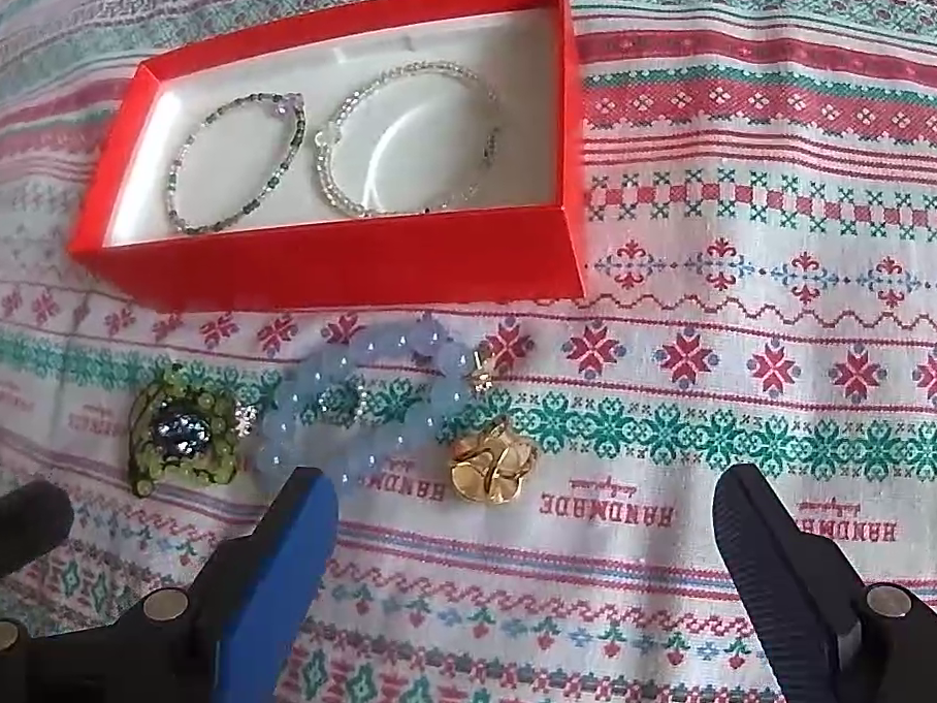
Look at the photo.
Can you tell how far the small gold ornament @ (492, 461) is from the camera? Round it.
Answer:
Roughly 19 cm from the viewpoint.
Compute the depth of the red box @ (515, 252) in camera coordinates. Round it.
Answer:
That's 18 cm.
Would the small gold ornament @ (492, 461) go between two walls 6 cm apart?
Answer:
yes
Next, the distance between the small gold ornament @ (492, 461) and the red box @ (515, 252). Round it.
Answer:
Roughly 6 cm.
